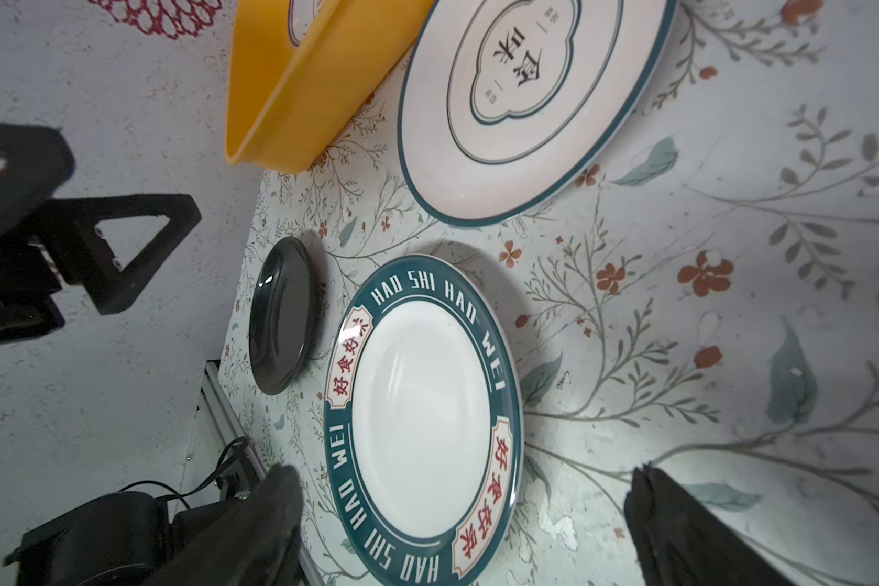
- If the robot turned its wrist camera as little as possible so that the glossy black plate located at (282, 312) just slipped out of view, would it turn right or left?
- right
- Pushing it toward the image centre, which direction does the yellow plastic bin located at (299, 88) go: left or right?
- right
